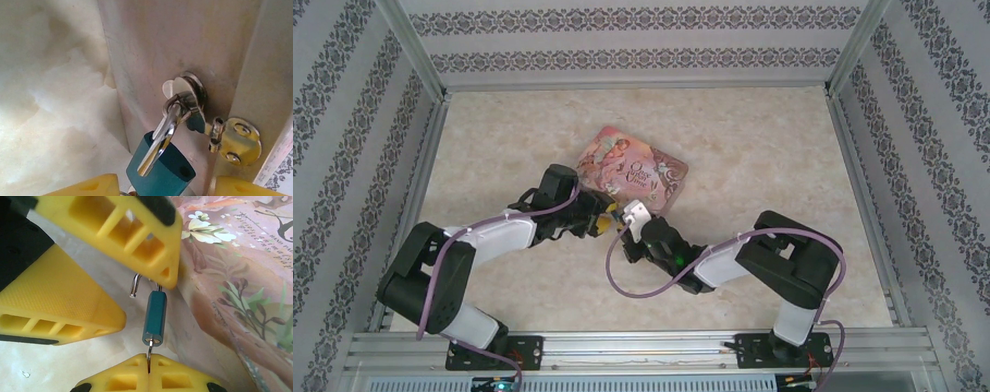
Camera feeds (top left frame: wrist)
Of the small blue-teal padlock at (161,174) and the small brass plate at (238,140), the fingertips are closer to the small blue-teal padlock.
